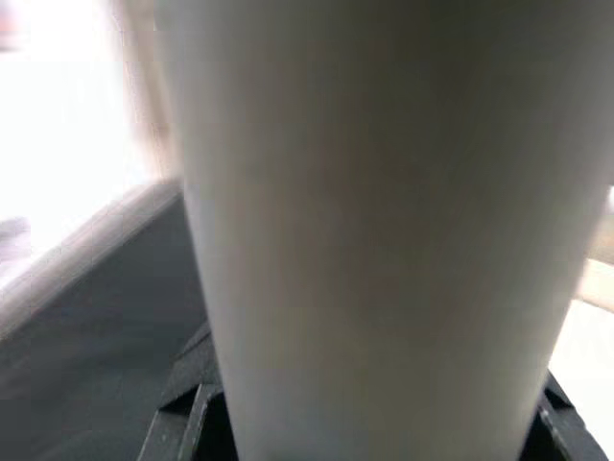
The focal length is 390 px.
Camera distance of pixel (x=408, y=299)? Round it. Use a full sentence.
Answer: The depth of pixel (x=408, y=299) is 5 cm.
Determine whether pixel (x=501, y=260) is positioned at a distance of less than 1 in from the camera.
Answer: No
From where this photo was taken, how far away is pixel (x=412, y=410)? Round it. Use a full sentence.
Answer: The depth of pixel (x=412, y=410) is 6 cm.
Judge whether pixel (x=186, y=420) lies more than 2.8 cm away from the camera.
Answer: Yes
